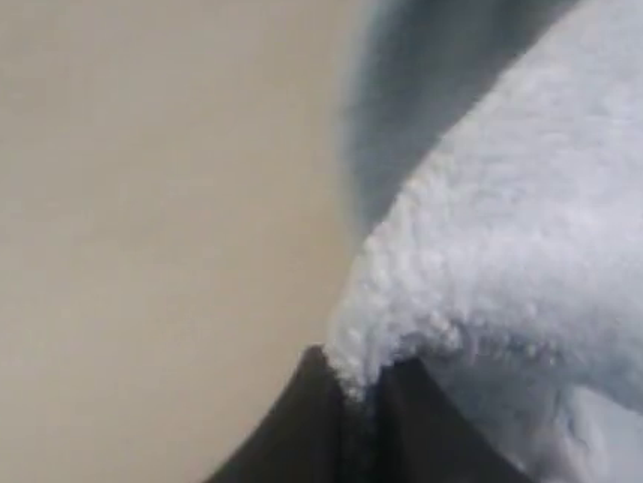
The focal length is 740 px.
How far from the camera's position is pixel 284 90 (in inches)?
10.41

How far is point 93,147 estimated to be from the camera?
0.922 ft

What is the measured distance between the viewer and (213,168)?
26.9cm

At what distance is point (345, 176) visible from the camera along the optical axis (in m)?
0.257

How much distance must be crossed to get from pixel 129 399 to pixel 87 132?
0.100 meters

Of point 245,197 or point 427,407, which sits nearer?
point 427,407

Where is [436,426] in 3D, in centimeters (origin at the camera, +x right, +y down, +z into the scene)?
(1.4, 2.2, 8.8)

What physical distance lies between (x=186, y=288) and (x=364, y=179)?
7.5 cm

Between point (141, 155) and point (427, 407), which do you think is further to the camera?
point (141, 155)

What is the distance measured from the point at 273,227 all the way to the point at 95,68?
9.4 centimetres

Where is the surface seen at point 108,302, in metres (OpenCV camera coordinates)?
(-0.078, 0.022, 0.275)

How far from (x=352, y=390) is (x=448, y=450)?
25 mm

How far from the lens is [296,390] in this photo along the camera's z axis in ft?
0.322

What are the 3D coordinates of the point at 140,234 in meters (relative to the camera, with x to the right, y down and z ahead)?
(-0.066, -0.002, 0.274)

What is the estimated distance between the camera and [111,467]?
0.271m

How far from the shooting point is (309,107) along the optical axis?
0.859 feet

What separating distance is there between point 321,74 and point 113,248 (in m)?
0.099

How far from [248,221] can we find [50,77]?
0.326 ft

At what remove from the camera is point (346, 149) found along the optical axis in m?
0.257

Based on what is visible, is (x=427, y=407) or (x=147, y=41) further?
(x=147, y=41)

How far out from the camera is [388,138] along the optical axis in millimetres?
254
